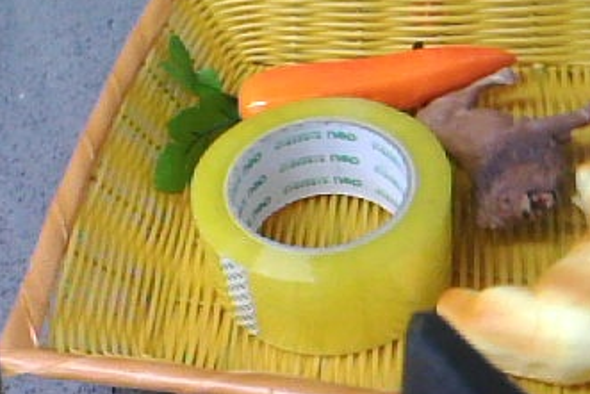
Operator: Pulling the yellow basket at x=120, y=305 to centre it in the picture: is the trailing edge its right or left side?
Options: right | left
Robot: left
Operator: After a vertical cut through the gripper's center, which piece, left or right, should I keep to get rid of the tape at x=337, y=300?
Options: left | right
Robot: left
